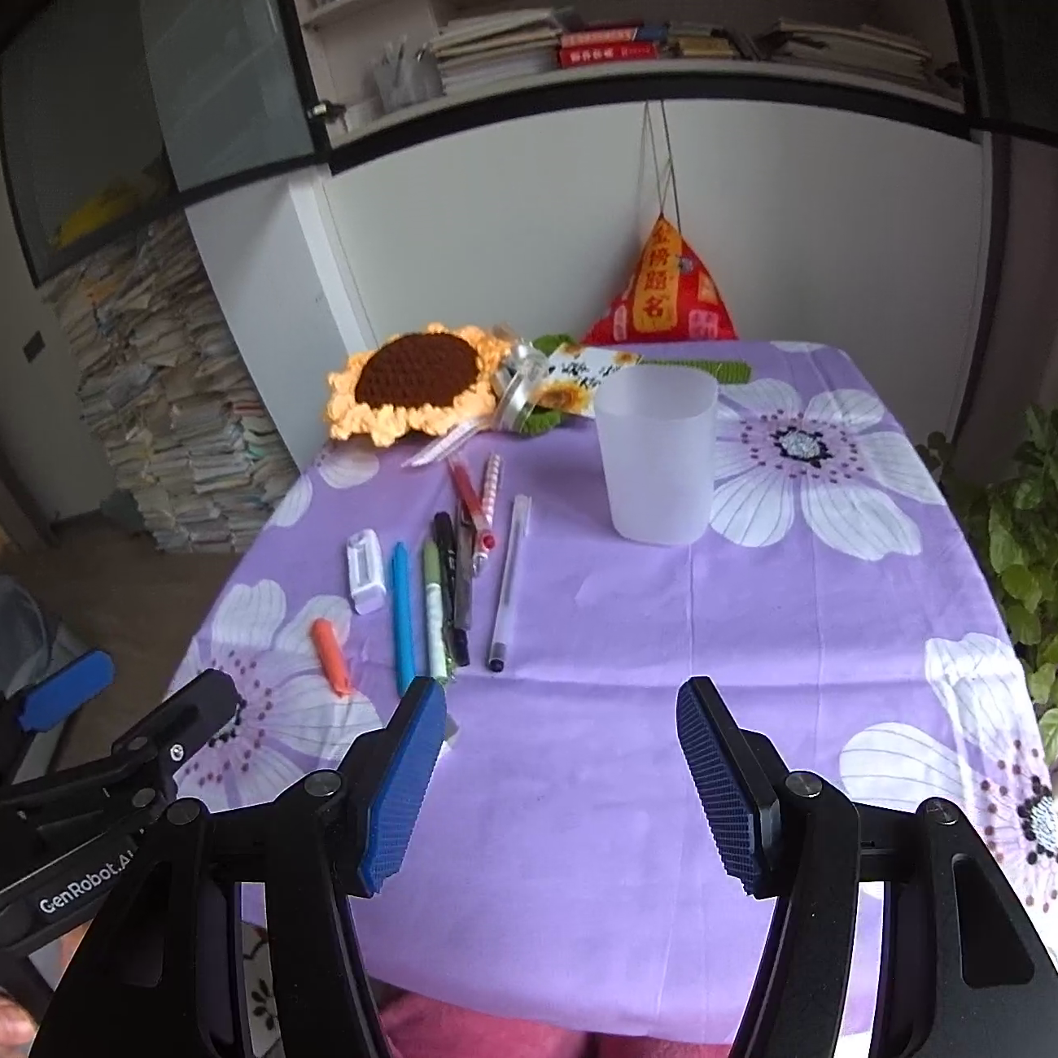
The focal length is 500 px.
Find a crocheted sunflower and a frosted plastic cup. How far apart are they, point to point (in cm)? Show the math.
Crocheted sunflower: at (430, 380), depth: about 43.2 cm
Frosted plastic cup: at (670, 431), depth: about 25.2 cm
Offset across the image: about 20.1 cm
Depth offset = 43.2 - 25.2 = 18.0 cm
Total distance = sqrt(offset across the image^2 + depth offset^2) = sqrt(20.1^2 + 18.0^2) = 27.0 cm
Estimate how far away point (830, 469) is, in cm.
34.3
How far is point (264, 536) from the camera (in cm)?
40.8
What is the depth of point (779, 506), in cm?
32.3
